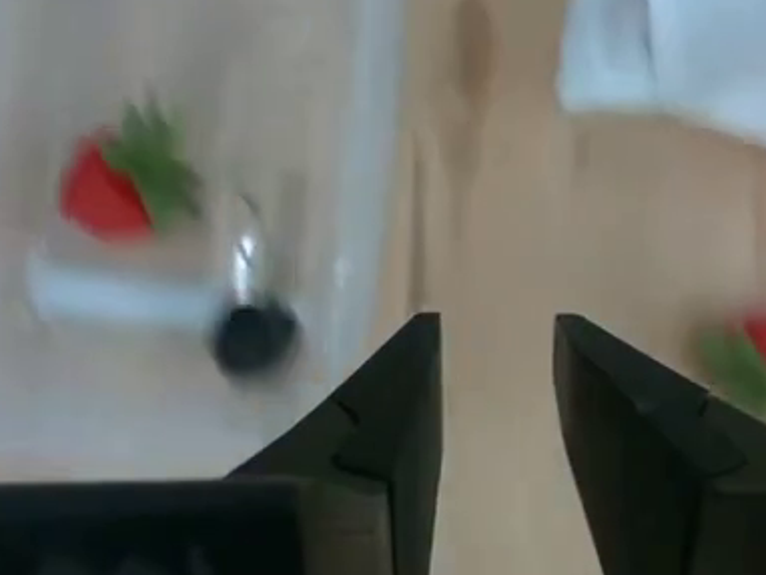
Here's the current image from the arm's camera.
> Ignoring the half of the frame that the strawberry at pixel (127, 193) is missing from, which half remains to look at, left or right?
Left.
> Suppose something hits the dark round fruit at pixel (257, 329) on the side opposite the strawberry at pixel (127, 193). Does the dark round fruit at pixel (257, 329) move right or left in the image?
Left.
